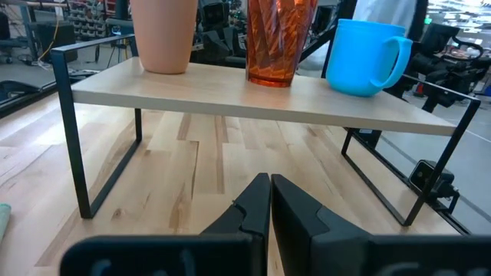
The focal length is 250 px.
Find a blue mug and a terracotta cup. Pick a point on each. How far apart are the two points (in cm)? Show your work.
Blue mug: at (370, 44), depth ≈ 31.0 cm
Terracotta cup: at (164, 18), depth ≈ 28.3 cm
Gap in the image plane ≈ 25.1 cm
Depth gap = 31.0 - 28.3 = 2.7 cm
Distance = √(gap in the image plane² + depth gap²) = √(25.1² + 2.7²) = 25.2 cm
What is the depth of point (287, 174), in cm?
42.5
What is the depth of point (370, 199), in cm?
39.4
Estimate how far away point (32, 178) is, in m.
0.326
